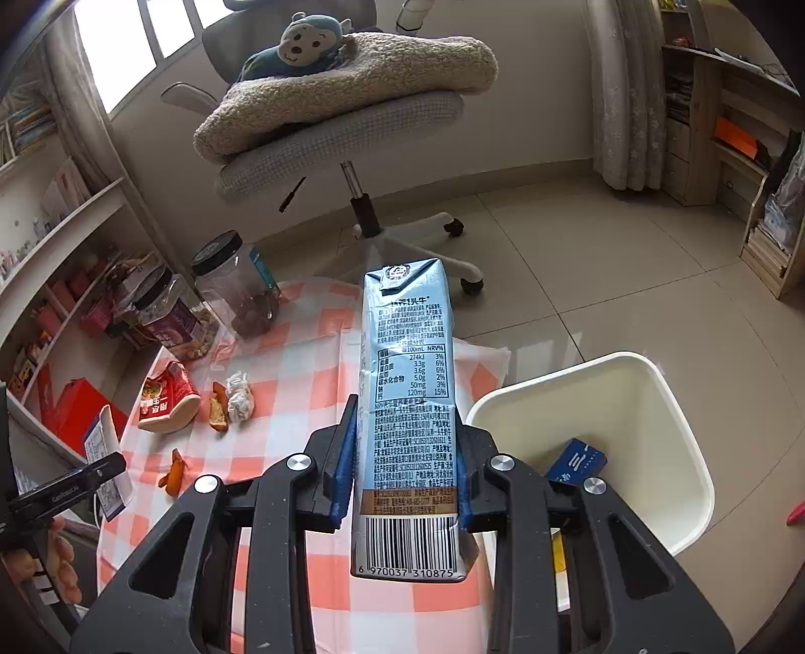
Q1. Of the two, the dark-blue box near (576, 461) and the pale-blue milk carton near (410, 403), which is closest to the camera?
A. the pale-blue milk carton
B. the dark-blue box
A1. A

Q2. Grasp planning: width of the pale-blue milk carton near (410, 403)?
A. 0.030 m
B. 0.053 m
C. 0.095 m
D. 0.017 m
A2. A

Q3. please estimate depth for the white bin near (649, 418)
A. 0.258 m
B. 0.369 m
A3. A

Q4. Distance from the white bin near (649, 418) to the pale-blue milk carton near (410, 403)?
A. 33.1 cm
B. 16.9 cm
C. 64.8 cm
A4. A

